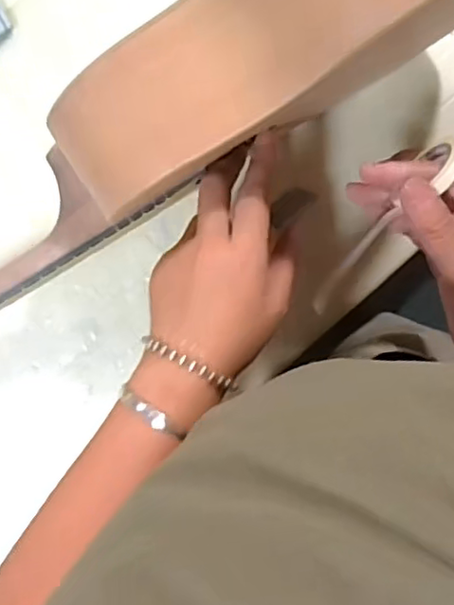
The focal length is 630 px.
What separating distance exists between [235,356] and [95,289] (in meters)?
0.15

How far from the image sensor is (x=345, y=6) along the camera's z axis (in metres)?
0.27

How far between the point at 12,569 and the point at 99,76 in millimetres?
251

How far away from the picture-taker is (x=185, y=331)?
13.75 inches

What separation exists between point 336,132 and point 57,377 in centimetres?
27.5

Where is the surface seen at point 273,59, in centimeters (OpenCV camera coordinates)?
(2.2, -11.3, 28.9)

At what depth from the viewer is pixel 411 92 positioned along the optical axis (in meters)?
0.46

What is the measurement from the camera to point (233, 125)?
0.31m

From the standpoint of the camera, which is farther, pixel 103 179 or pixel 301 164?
pixel 301 164

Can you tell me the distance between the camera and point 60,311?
18.19 inches

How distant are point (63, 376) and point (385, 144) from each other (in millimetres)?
292

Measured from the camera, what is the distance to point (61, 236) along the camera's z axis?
38.4cm

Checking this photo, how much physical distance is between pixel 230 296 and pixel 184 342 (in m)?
0.04

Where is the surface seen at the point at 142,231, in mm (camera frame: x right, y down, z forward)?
(-61, -52, 460)

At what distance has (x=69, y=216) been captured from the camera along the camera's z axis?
382mm

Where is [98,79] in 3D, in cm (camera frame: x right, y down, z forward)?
(-6.2, -10.8, 30.3)

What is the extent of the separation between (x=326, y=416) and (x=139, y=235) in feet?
0.84

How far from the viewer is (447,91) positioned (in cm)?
45.5

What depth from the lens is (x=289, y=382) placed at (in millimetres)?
301
